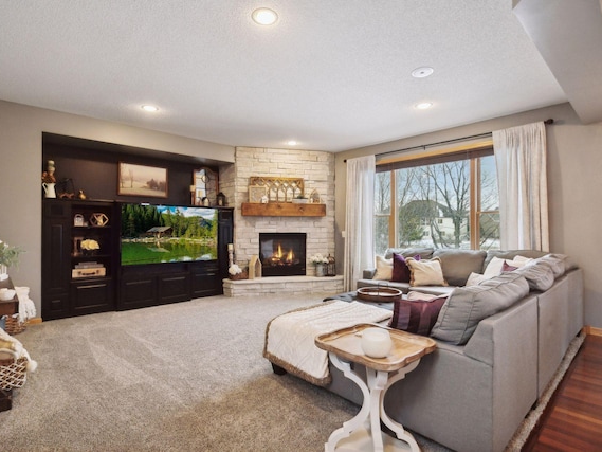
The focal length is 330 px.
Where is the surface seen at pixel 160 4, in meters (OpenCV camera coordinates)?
(-0.92, -1.45, 2.15)

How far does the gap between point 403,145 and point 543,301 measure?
3.56 meters

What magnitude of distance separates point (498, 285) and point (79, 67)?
3.75 meters

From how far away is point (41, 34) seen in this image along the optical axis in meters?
2.46

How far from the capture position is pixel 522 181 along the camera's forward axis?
4.02m

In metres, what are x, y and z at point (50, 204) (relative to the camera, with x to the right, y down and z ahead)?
(-3.15, -0.27, 4.11)

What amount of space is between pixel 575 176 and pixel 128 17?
4.63 m

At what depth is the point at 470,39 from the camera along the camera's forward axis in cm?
255

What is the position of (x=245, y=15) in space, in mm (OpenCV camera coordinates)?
(-376, -1435, 2246)

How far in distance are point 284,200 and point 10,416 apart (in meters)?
4.61

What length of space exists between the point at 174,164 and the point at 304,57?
12.0ft

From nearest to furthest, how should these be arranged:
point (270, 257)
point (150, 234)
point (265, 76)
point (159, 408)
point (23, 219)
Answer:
point (159, 408) < point (265, 76) < point (23, 219) < point (150, 234) < point (270, 257)

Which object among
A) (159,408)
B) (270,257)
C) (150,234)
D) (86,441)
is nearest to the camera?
(86,441)

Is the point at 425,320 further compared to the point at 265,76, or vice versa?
the point at 265,76

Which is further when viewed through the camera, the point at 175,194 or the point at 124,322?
the point at 175,194

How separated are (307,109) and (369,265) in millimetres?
2876

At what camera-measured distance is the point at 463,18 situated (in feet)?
7.53

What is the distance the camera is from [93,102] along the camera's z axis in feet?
12.3

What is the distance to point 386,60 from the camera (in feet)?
9.37

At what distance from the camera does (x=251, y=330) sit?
12.0 feet

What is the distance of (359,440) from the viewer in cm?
169

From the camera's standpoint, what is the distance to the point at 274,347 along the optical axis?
8.14ft

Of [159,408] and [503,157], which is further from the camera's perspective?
[503,157]
